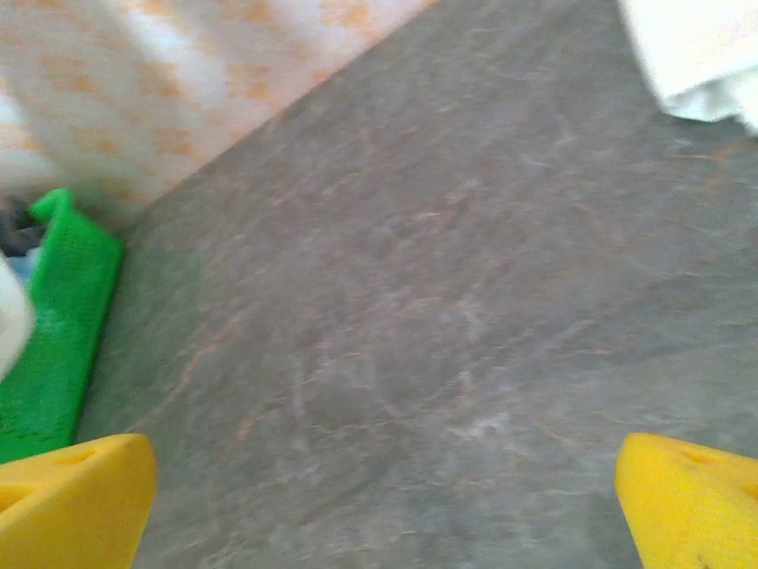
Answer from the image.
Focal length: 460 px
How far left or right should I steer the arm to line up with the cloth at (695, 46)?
Close to 15.1 cm to the right.
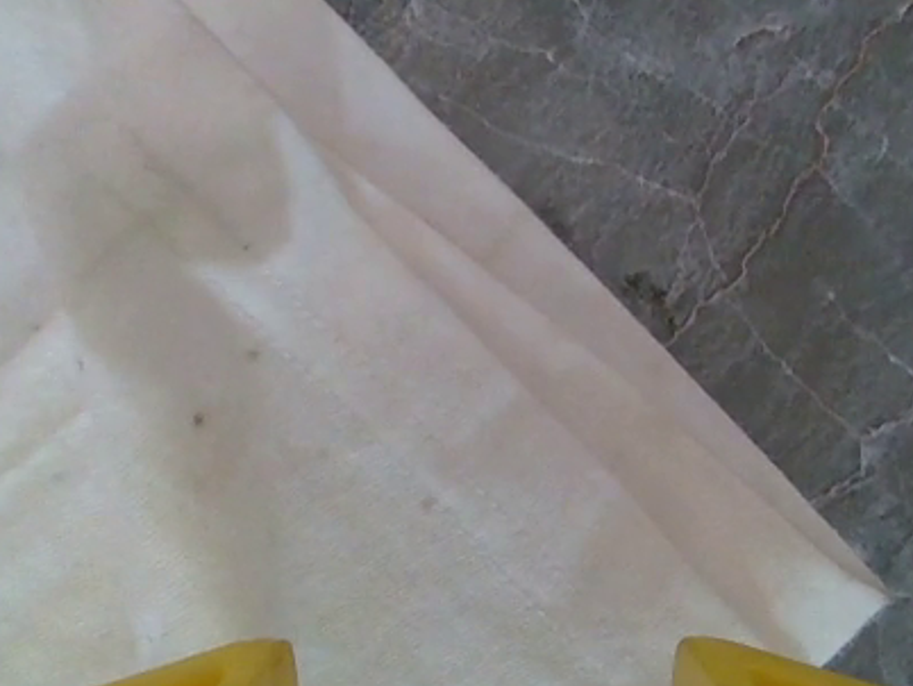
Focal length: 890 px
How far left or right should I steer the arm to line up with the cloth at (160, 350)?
Close to 4.4 cm to the left.
